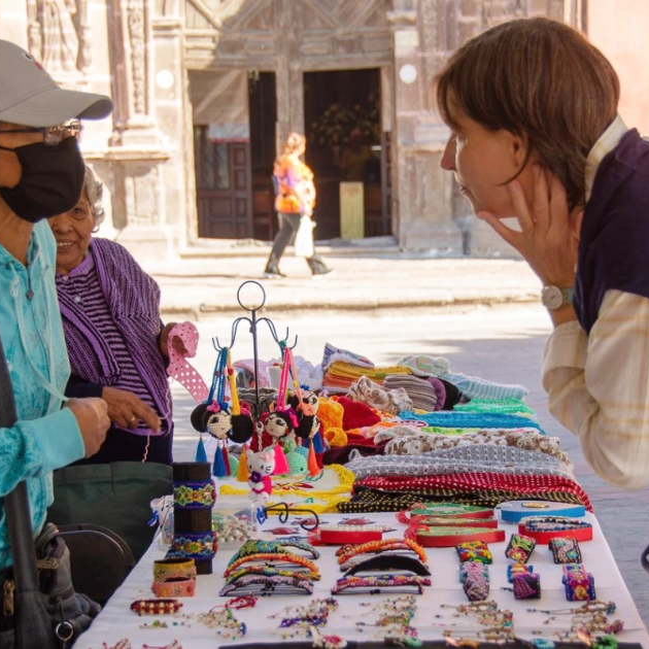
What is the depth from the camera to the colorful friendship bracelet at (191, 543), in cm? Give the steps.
Edges: (168, 550), (217, 545)
True span parallel to the image plane ≈ 11.4 cm
Span in the image = √((217 − 168)² + (550 − 545)²) = 49 px
Focal length ≈ 1290 px
Depth = focal length × true span ÷ span in the image = 1290 × 11.4 ÷ 49 = 300.1 cm
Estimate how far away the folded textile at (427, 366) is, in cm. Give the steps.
Edges: (397, 362), (450, 367)
True span parallel to the image plane ≈ 23.2 cm
Span in the image = √((450 − 397)² + (367 − 362)²) = 53 px
Depth = focal length × true span ÷ span in the image = 1290 × 23.2 ÷ 53 = 564.7 cm
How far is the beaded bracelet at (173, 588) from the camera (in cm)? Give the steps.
Edges: (151, 587), (195, 587)
True span parallel to the image plane ≈ 9.7 cm
Span in the image = 195 − 151 = 44 px
Depth = focal length × true span ÷ span in the image = 1290 × 9.7 ÷ 44 = 284.4 cm
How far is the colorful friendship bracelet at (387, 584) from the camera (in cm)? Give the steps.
Edges: (334, 585), (431, 583)
True span parallel to the image plane ≈ 20.9 cm
Span in the image = √((431 − 334)² + (585 − 583)²) = 97 px
Depth = focal length × true span ÷ span in the image = 1290 × 20.9 ÷ 97 = 277.9 cm
